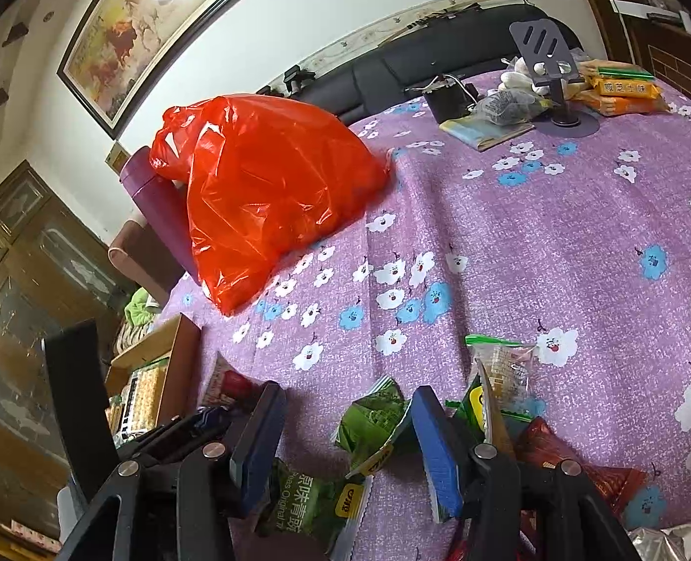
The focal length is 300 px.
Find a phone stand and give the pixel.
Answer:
[547, 56]

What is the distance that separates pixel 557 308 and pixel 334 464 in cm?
15.6

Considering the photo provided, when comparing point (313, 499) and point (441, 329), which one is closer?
point (313, 499)

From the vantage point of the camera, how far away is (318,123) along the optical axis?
0.943 ft

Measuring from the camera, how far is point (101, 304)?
2.431 meters

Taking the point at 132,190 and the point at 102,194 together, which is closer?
the point at 132,190

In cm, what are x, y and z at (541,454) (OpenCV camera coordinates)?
(8.4, 7.1, 9.3)

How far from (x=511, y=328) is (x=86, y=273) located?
3550 millimetres

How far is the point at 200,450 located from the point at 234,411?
0.357ft

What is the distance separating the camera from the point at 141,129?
164.0 centimetres

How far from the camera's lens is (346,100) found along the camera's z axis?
48.55 inches

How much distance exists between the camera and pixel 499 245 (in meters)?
0.190

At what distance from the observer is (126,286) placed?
2.743 m

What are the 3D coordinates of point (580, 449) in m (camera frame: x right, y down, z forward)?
(0.106, 0.072, 0.089)

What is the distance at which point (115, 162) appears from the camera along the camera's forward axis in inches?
73.27

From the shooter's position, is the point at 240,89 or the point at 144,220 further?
the point at 240,89

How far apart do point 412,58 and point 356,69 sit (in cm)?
26.4

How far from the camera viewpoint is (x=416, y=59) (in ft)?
3.414
